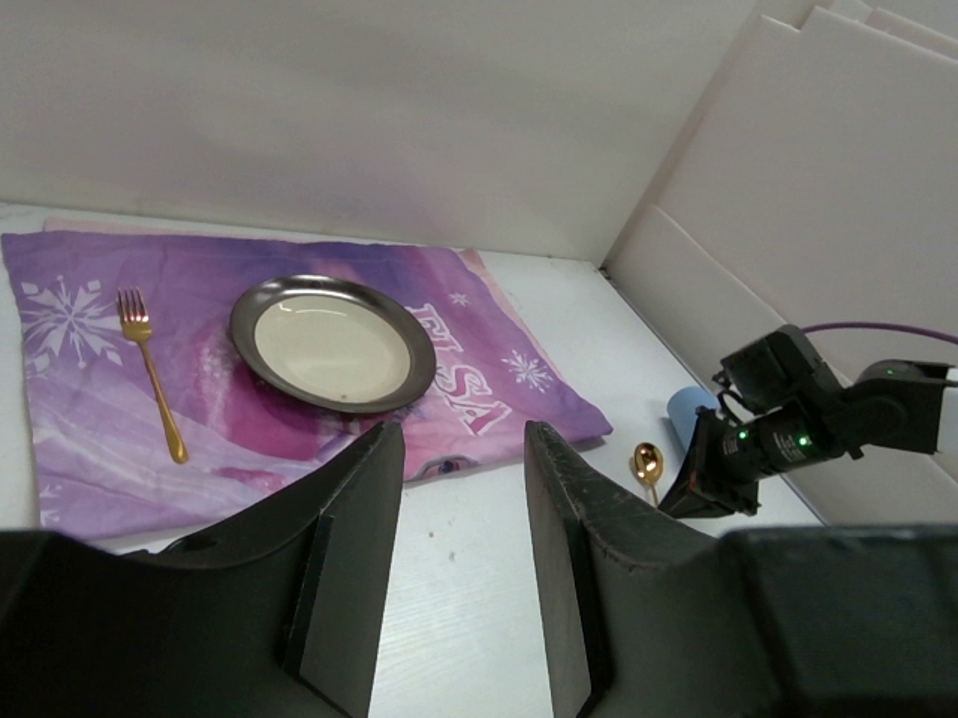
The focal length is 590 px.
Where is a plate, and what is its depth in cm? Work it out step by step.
Position in the image: (327, 340)
Endpoints: (232, 309), (433, 376)
Size in the image = √((433 − 232)² + (376 − 309)²) = 212 px
Real size ≈ 22.1 cm
Distance = focal length × real size ÷ size in the image = 590 × 22.1 ÷ 212 = 61.5 cm
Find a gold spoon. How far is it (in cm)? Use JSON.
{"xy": [650, 462], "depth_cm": 70.0}
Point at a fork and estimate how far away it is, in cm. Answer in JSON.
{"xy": [135, 320], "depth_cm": 56.6}
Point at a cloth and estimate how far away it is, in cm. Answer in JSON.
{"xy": [108, 477], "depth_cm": 44.6}
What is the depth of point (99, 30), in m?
0.560
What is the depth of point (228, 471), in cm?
48.5
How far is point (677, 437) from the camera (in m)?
0.807
